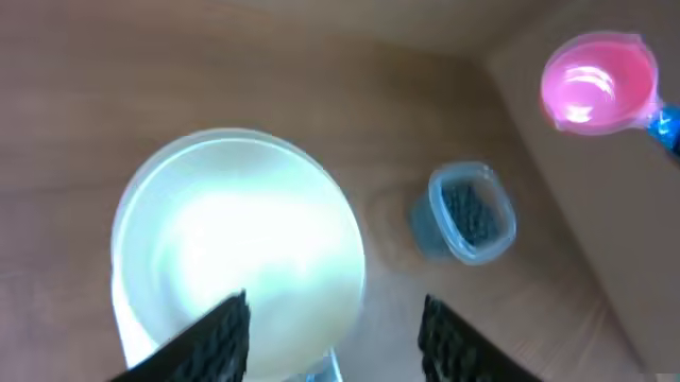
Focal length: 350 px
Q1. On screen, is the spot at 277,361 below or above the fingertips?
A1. below

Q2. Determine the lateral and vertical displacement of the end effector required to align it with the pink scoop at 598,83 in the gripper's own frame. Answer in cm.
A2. 20.8 cm right, 3.1 cm up

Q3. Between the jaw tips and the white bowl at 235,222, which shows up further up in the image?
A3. the white bowl at 235,222

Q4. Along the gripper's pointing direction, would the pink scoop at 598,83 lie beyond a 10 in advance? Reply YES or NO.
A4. NO

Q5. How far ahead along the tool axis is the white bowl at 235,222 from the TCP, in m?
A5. ~0.177 m

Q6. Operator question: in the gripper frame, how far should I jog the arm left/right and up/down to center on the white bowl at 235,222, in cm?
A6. 8.8 cm left, 7.7 cm down

